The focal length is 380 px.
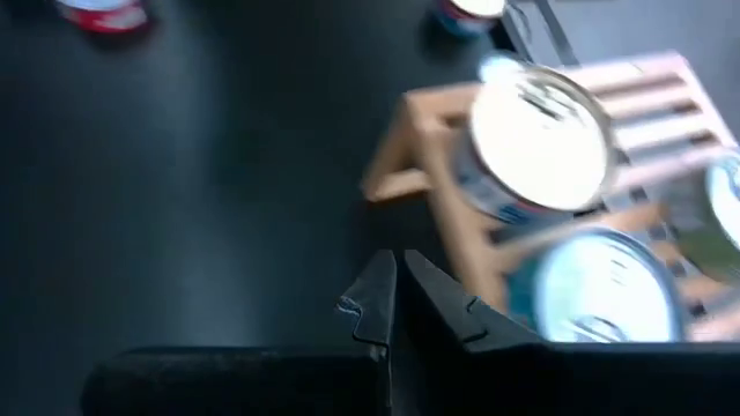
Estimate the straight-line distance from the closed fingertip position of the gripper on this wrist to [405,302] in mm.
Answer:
17

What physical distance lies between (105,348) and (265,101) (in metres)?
0.27

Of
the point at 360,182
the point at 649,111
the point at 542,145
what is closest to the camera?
the point at 542,145

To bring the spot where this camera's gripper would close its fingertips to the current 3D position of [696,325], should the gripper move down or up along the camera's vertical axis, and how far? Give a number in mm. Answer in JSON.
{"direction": "down", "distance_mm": 58}

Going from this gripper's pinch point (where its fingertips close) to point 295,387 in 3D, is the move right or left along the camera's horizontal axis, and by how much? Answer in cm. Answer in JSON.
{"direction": "left", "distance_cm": 1.7}

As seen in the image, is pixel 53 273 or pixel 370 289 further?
pixel 53 273

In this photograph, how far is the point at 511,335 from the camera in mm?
61

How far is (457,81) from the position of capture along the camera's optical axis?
0.47 metres

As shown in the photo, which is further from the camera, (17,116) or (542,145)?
(17,116)

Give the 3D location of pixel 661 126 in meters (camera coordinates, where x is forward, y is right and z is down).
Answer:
(0.283, 0.224, -0.059)

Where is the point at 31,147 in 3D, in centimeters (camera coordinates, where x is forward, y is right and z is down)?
(34.5, -31.2, -5.3)

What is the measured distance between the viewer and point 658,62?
301 millimetres

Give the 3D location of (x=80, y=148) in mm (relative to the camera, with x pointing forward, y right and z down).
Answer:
(354, -273, -53)

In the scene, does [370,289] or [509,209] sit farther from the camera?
[509,209]

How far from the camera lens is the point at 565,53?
1.699 feet

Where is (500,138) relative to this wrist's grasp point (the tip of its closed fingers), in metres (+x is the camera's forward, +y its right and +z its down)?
(0.090, 0.060, -0.054)

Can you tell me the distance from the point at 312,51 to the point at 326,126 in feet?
0.32

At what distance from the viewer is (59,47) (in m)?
0.38

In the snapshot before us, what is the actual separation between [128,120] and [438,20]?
38.1 centimetres

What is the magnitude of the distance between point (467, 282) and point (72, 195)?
13.91 inches

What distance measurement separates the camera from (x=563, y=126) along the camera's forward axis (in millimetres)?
209

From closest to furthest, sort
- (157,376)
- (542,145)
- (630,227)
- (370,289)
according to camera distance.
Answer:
(157,376)
(370,289)
(542,145)
(630,227)

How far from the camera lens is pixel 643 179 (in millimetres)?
259

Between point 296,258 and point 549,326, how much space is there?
0.24 meters

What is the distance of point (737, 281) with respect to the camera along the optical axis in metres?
0.24

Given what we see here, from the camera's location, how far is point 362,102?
17.00 inches

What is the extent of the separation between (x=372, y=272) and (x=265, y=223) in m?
0.30
